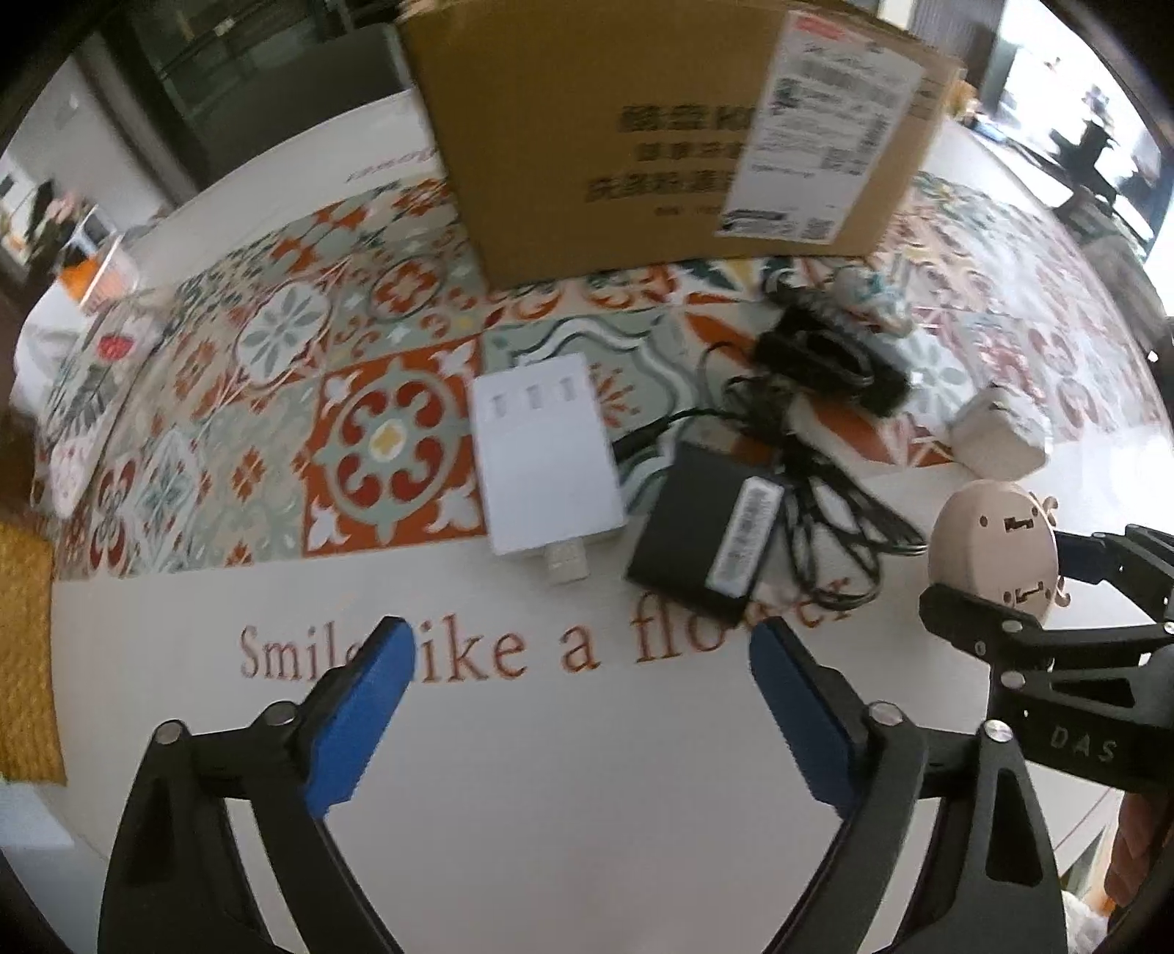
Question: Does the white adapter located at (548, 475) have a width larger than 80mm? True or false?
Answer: false

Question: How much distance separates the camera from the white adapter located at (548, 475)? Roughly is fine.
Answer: roughly 16cm

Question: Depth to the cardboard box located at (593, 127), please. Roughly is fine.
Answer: roughly 13cm

